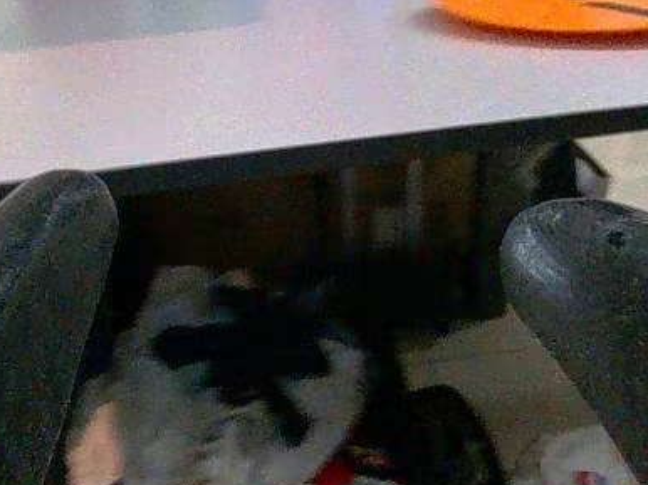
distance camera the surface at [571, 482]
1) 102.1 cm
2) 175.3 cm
1) 102.1 cm
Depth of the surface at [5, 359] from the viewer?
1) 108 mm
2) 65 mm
2) 65 mm
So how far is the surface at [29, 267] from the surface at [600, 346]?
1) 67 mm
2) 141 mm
1) 67 mm
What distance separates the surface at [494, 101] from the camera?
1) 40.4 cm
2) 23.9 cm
1) 40.4 cm
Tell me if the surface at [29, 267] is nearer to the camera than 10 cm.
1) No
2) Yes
2) Yes
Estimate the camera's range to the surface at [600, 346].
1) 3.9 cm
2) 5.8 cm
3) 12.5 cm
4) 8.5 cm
4) 8.5 cm
